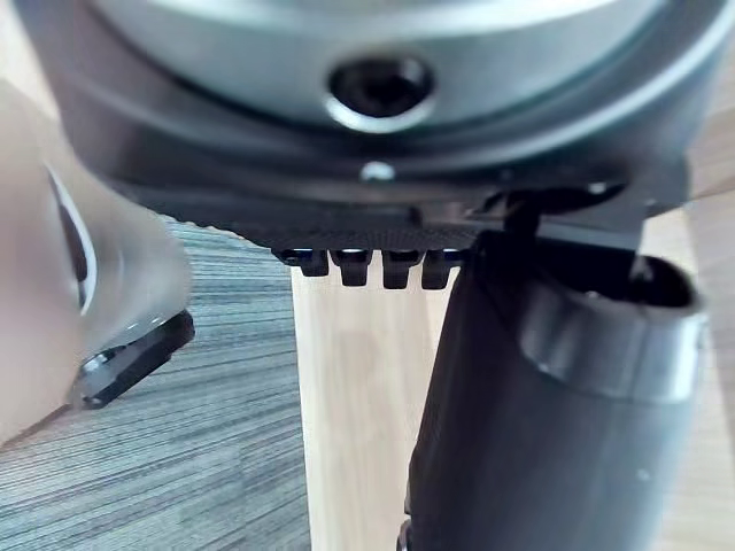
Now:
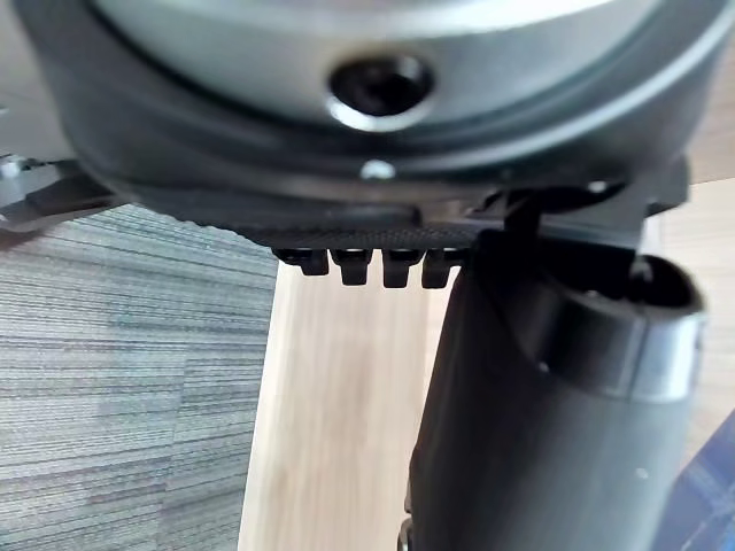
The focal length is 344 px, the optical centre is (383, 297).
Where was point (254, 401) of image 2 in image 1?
[301, 466]
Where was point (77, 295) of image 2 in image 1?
[141, 426]
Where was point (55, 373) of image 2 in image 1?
[139, 498]
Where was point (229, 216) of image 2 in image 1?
on the gripper
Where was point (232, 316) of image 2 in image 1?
[268, 399]
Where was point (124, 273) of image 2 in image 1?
[175, 394]
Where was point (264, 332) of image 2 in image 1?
[297, 403]
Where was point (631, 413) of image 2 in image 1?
moved
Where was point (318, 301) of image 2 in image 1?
[340, 367]
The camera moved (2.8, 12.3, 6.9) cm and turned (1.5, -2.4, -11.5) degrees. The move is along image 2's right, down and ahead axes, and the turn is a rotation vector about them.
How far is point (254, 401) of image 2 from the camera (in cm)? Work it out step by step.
Match in image 1: (301, 466)
Lens distortion: small
Corrected for the turn = (301, 466) rotated by (-1.5, 2.4, 11.5) degrees = (282, 457)
Shift in y = 457 − 401 = 56 px
Pixels from centre = 457 − 297 = 160 px
Depth = (focal length × move down − pixels from centre × move ahead) / shift = (344 × 12.3 − 160 × 6.9) / 56 = (4231.2 − 1104) / 56 = 3127.2 / 56 = 55.8 cm
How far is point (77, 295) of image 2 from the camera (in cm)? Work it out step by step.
Match in image 1: (141, 426)
Lens distortion: small
Corrected for the turn = (141, 426) rotated by (-1.5, 2.4, 11.5) degrees = (139, 384)
Shift in y = 384 − 295 = 89 px
Pixels from centre = 384 − 297 = 87 px
Depth = (focal length × move down − pixels from centre × move ahead) / shift = (344 × 12.3 − 87 × 6.9) / 89 = (4231.2 − 600.3) / 89 = 3630.9 / 89 = 40.8 cm
